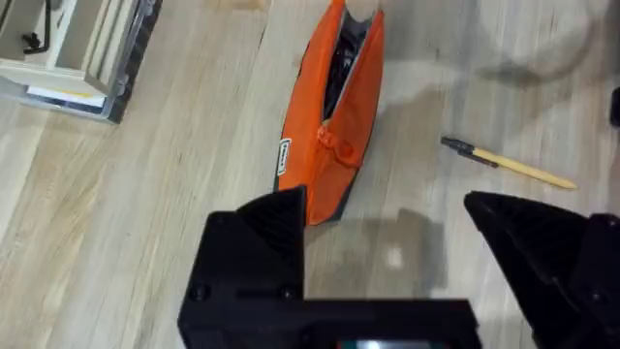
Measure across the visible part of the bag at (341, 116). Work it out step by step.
Physical span ≈ 8.6 cm
Edge pixels: (289, 103), (372, 124)
Span in the image = √((372 - 289)² + (124 - 103)²) = 86 px
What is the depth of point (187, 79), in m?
0.430
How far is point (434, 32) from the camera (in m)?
0.427
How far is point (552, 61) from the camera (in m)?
0.413
